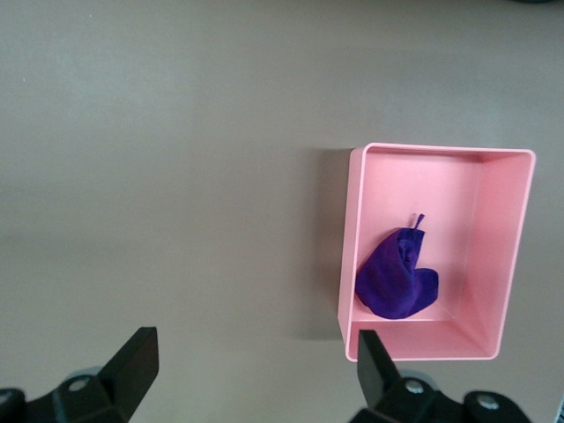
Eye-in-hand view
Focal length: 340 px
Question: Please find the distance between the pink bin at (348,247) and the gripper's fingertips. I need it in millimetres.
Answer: 383 millimetres

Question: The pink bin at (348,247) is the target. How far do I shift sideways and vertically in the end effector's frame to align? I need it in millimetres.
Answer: right by 114 millimetres, down by 36 millimetres

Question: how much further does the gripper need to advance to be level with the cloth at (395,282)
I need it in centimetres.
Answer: 35.5 centimetres

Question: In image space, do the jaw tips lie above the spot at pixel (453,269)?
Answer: no

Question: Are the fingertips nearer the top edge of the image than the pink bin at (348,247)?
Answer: no

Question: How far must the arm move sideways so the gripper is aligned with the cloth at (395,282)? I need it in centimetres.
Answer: right by 18.6 centimetres

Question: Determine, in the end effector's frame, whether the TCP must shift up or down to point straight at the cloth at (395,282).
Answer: down

